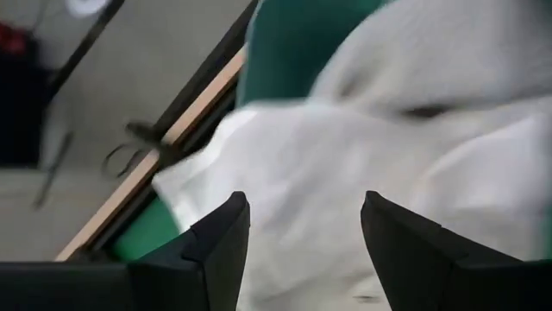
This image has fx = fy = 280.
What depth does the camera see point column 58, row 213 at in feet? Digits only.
4.8

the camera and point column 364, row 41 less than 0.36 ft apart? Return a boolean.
False

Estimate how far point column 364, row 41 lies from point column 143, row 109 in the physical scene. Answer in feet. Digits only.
4.5

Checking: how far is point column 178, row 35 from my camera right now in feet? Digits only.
4.3

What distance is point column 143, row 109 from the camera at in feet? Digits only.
4.4

